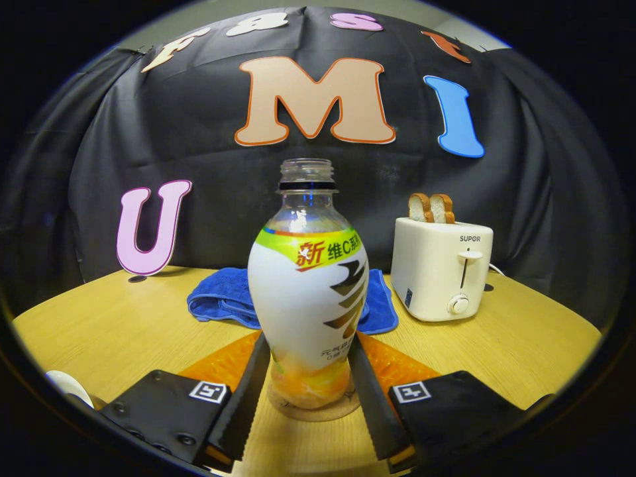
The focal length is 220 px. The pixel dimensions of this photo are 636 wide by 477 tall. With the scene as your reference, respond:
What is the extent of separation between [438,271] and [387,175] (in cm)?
29.7

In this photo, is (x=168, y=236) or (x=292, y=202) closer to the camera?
(x=292, y=202)

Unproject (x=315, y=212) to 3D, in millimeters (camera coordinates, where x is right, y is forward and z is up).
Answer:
(-1, 95, 13)

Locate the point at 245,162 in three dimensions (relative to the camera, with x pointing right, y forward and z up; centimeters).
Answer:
(-17.4, 46.2, 21.0)

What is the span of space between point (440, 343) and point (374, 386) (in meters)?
0.229

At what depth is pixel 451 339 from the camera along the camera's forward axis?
0.749ft

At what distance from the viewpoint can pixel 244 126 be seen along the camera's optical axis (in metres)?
0.431

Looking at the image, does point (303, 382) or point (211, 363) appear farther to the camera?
point (303, 382)

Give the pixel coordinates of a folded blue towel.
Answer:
(226,302)

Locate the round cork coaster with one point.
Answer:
[311, 414]

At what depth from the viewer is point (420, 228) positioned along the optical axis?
0.294m

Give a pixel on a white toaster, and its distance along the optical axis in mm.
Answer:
(442, 278), 259 mm

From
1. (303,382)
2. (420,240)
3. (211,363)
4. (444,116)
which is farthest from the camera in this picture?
(444,116)

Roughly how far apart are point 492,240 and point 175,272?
0.741 metres

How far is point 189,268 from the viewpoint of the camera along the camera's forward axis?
0.541 metres

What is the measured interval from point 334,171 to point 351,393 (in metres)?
0.465

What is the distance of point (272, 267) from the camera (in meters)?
0.087

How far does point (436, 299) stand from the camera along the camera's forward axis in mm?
267

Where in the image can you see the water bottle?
(308, 298)

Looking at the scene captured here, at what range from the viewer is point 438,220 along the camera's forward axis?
0.348 meters

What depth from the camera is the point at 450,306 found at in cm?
25.7
